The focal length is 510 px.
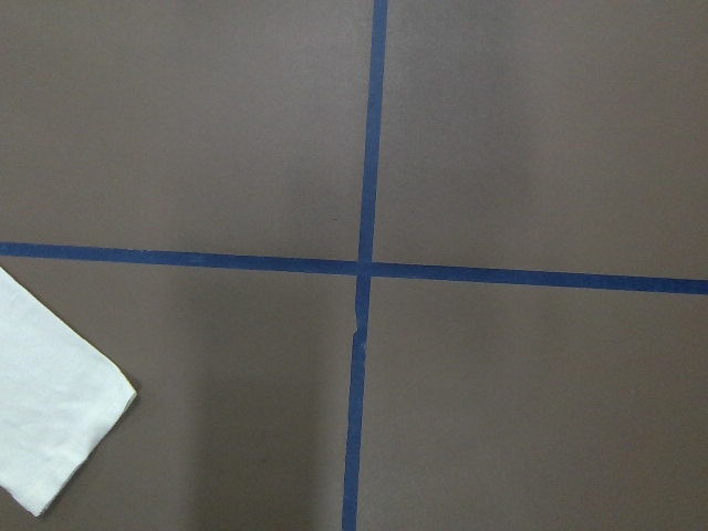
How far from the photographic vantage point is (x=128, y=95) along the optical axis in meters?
0.38

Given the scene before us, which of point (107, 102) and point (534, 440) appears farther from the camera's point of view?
point (107, 102)

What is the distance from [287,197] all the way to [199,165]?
69 mm

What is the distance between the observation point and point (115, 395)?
365 millimetres

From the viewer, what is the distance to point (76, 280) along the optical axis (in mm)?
374

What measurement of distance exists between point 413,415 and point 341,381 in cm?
5.5

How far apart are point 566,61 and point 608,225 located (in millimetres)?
121

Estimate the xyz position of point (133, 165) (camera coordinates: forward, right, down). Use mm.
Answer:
(377, -163, -73)

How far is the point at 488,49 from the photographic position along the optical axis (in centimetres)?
36.9

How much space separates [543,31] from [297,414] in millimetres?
326

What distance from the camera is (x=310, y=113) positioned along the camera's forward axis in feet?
1.22

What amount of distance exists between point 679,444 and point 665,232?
0.477ft

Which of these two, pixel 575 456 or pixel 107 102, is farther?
pixel 107 102

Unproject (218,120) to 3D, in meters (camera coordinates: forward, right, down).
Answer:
(0.375, -0.100, -0.106)

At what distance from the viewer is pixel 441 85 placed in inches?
14.53

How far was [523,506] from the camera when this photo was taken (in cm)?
35.1

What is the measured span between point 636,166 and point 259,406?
1.035 feet

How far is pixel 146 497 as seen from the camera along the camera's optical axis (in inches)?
14.27

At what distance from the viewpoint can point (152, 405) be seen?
36.6 centimetres

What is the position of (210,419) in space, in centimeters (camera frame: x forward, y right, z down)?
(36.3, -10.3, 11.1)
